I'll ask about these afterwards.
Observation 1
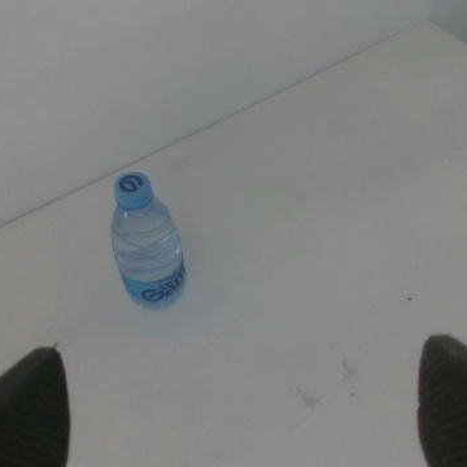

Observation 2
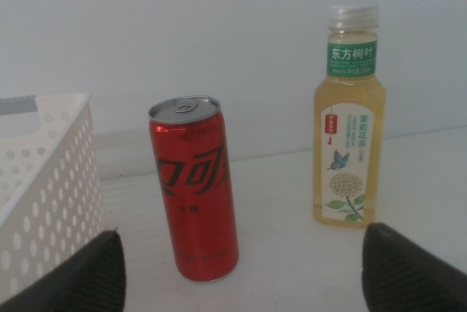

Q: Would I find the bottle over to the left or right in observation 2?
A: right
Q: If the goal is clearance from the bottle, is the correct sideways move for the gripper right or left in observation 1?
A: right
